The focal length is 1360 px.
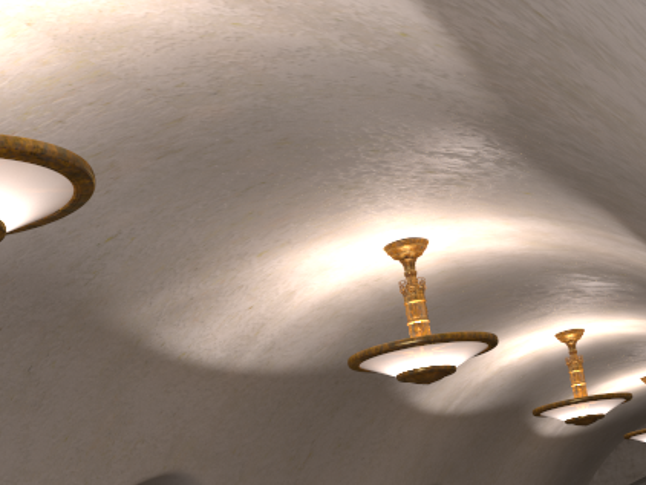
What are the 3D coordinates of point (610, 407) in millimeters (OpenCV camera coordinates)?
(2814, 1615, 13088)

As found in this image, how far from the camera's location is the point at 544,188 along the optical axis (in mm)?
7247

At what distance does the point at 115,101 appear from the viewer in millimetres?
6008

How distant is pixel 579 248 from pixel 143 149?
3.70 metres

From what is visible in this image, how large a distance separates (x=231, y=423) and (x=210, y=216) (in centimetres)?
311

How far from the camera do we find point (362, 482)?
13.3 metres

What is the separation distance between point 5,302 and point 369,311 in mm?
3745

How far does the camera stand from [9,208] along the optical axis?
4486 millimetres

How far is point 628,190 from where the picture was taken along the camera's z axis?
6031 millimetres

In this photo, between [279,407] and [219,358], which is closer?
[219,358]

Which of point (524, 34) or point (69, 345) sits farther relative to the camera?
point (69, 345)

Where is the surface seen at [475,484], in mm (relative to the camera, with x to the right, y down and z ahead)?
(1901, 3022, 16732)

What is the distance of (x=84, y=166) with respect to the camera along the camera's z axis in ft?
14.7

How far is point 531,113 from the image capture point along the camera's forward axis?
5.29m

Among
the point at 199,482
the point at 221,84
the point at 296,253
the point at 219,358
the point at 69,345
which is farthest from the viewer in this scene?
the point at 199,482

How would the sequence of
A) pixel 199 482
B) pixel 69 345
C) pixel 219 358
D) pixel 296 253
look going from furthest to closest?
pixel 199 482 > pixel 219 358 > pixel 296 253 > pixel 69 345

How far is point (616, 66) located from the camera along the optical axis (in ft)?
10.5

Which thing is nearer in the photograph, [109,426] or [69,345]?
[69,345]

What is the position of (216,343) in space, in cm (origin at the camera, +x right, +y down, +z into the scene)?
(-72, 69, 933)

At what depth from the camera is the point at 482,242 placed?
30.4ft

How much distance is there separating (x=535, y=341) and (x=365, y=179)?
6405mm

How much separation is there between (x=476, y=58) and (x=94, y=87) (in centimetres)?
186

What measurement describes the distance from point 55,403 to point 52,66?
325 cm
